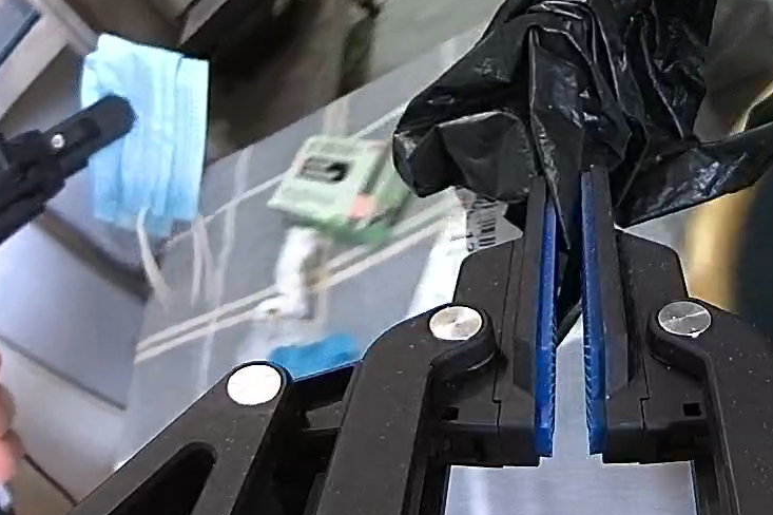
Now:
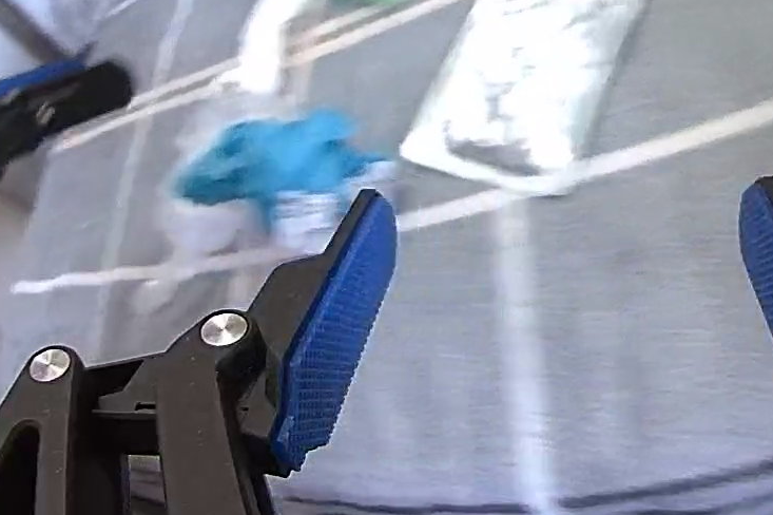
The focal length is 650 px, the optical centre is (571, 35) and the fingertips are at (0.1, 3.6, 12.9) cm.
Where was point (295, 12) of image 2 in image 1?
[311, 251]
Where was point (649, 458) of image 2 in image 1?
out of view
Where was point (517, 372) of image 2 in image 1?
[474, 494]
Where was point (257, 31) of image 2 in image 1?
[286, 265]
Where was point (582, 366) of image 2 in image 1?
[513, 488]
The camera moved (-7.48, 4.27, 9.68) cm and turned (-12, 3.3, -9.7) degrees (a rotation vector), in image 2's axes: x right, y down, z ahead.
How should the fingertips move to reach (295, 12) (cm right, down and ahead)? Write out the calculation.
Match in image 1: (311, 251)
Lens distortion: too large to triangulate
Estimated depth ≈ 32.7 cm
Right of the camera ≈ -14.8 cm
Down from the camera ≈ -1.2 cm
From the fingertips = (right, down, depth) - fingertips = (-14.8, -1.2, 32.7) - (0.1, 3.6, 12.9) = (-14.9, -4.8, 19.8) cm
Between the fingers? no
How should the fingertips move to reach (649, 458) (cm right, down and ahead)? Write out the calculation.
Match in image 1: out of view, so can't triangulate
Estimated depth ≈ 15.7 cm
Right of the camera ≈ 2.2 cm
Down from the camera ≈ 12.2 cm
From the fingertips = (right, down, depth) - fingertips = (2.2, 12.2, 15.7) - (0.1, 3.6, 12.9) = (2.1, 8.6, 2.8) cm
Between the fingers? no
